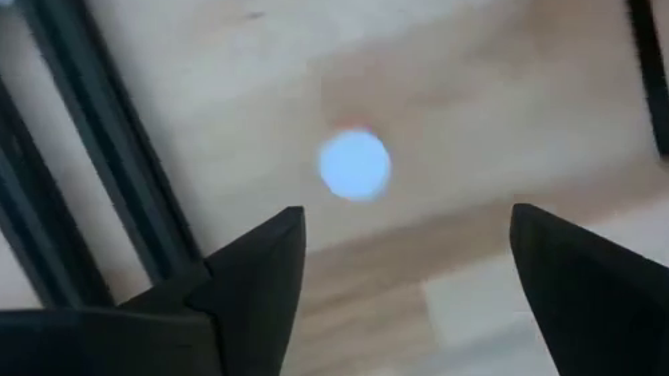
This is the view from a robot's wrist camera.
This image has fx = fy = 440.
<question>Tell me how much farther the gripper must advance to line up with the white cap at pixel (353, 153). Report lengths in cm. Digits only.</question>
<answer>5.4</answer>
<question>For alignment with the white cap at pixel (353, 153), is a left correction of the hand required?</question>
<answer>yes</answer>
